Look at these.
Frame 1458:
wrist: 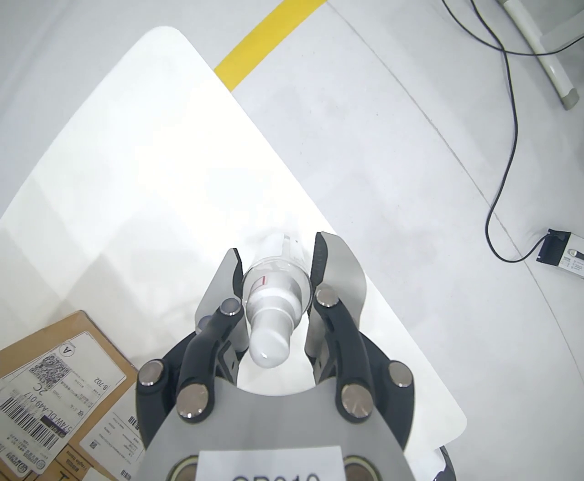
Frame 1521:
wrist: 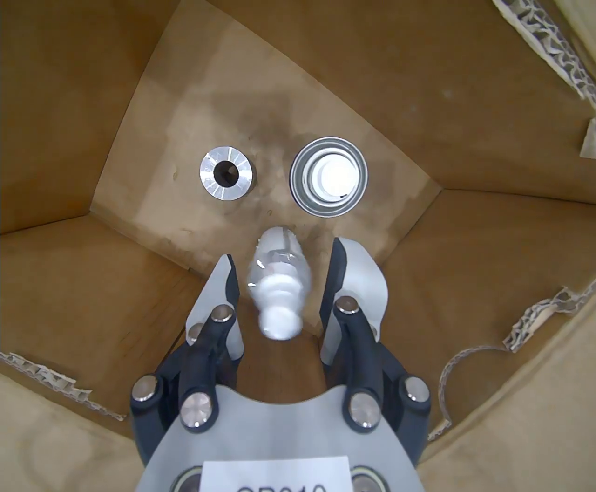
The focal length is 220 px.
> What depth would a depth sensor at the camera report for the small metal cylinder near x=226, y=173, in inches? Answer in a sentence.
From the lens, the small metal cylinder near x=226, y=173 is about 7.2 in away.
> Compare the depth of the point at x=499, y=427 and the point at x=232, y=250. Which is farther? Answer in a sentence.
Looking at the point at x=499, y=427 and the point at x=232, y=250, the one further back is the point at x=232, y=250.
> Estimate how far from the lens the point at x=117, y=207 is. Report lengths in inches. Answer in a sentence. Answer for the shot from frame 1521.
The z-distance from the camera to the point at x=117, y=207 is 8.7 in.
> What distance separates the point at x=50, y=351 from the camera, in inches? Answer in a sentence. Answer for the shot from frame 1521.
Along the camera's viewing axis, the point at x=50, y=351 is 4.6 in out.
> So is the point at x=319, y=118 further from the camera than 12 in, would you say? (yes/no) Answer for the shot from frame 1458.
Yes
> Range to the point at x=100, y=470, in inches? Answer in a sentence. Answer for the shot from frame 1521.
The camera sees the point at x=100, y=470 at a depth of 3.8 in.
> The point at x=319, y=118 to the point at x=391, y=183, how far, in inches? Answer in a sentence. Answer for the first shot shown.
In the real scene, the point at x=319, y=118 and the point at x=391, y=183 are separated by 13.0 in, point to point.
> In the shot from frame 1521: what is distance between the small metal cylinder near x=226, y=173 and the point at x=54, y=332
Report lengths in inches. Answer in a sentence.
Measured point to point, the small metal cylinder near x=226, y=173 and the point at x=54, y=332 are 6.0 in apart.
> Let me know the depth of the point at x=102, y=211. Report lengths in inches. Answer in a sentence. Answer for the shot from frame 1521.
The point at x=102, y=211 lies at roughly 8.7 in from the camera.
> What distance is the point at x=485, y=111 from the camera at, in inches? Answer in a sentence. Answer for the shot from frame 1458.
Seen from the camera, the point at x=485, y=111 lies at a depth of 27.0 in.
